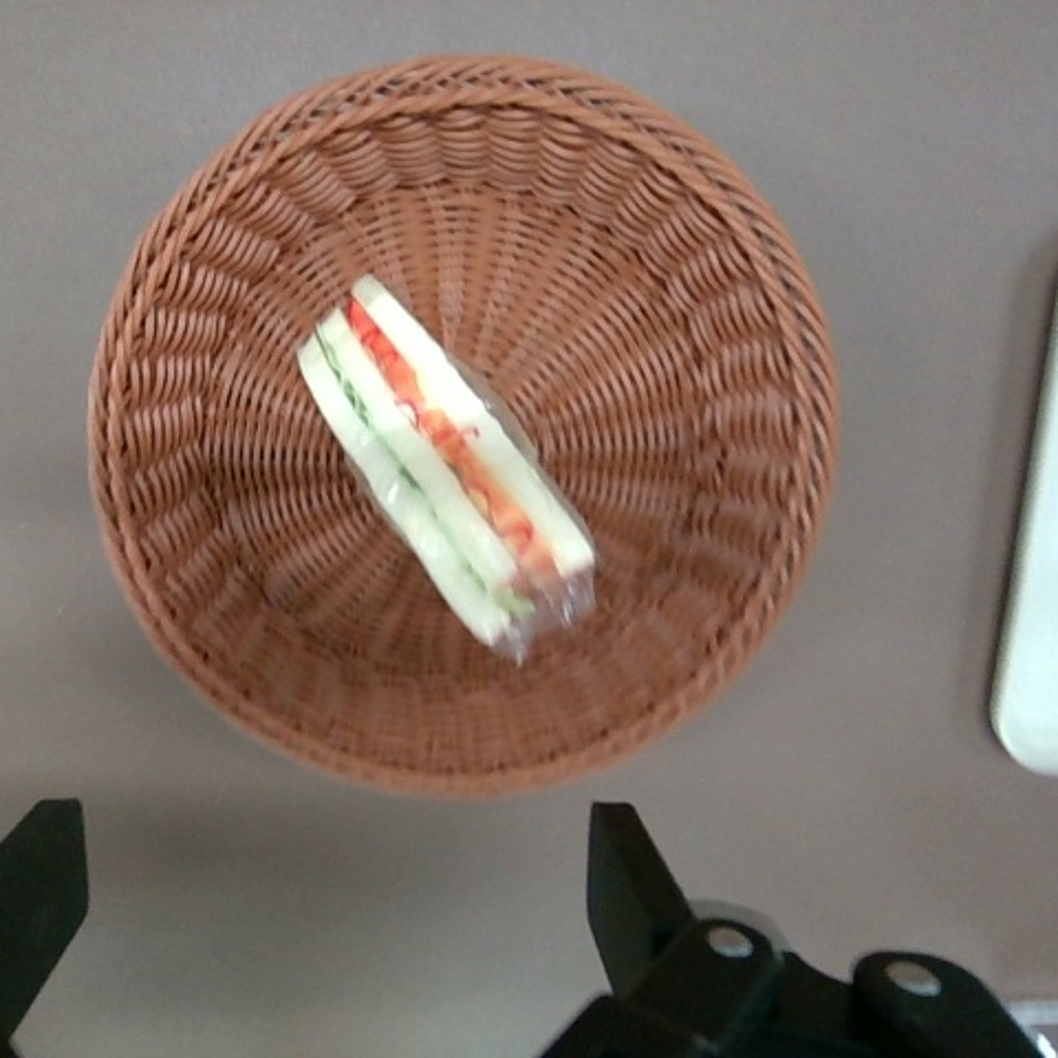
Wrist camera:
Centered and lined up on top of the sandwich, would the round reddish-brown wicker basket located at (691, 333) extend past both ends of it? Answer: yes
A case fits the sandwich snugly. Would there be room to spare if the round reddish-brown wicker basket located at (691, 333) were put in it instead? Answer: no
